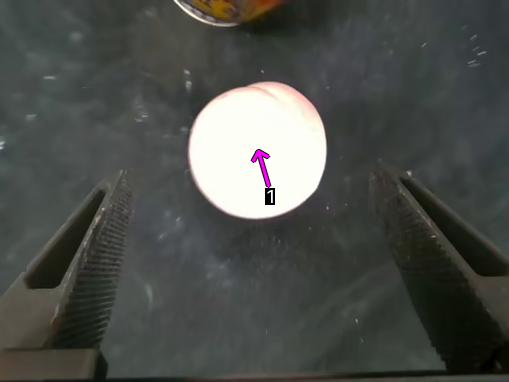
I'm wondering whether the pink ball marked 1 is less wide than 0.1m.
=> Yes
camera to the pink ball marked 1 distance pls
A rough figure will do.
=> 0.16m
